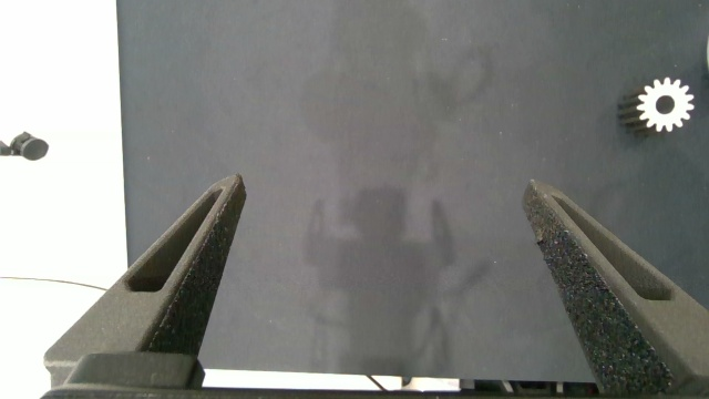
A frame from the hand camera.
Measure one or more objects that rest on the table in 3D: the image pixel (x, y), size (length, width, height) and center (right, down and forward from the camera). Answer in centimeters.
1. white gear: [682, 100]; [5.9, 4.1, 2.7]; [25.9, -7.9, 29.8] cm

